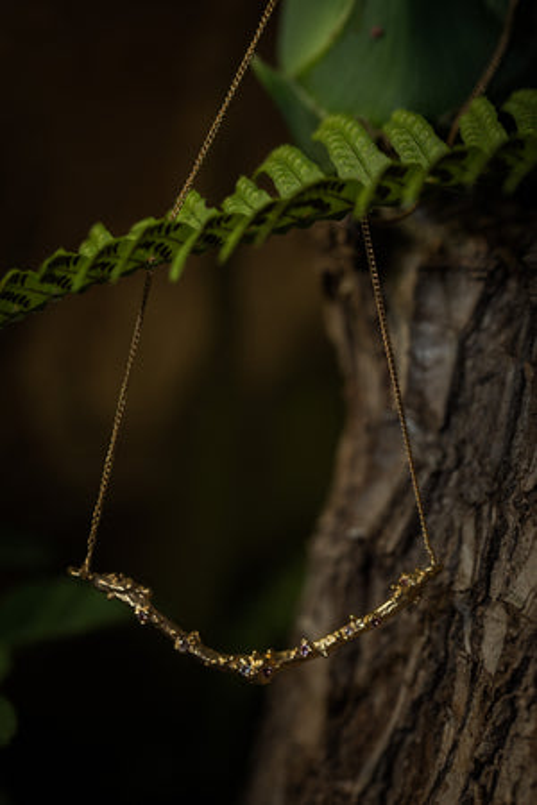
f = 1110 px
Does the gap between the lens and the twig-shaped pendant exceed 10 inches?
A. Yes B. No

B

Does the gap between the lens and point (498, 408) exceed 10 inches?
A. No B. Yes

A

Does the gap between the lens and point (444, 625) exceed 14 inches?
A. No B. Yes

A

